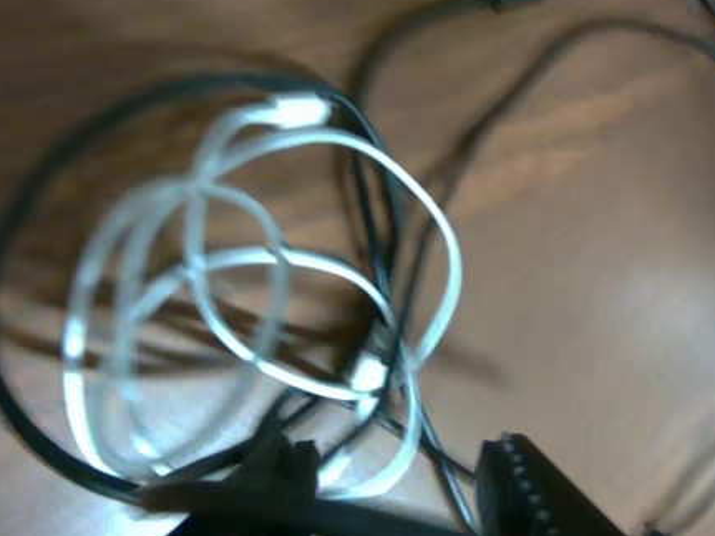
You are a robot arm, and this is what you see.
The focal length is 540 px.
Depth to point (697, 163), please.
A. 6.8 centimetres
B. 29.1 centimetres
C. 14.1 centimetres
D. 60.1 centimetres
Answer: B
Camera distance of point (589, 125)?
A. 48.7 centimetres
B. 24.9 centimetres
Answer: B
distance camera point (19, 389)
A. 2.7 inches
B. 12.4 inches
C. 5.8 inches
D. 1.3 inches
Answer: C
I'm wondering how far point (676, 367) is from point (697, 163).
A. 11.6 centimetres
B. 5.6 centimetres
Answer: A
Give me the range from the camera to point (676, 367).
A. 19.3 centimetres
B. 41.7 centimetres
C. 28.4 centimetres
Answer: C
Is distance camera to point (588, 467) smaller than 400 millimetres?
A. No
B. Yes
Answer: B
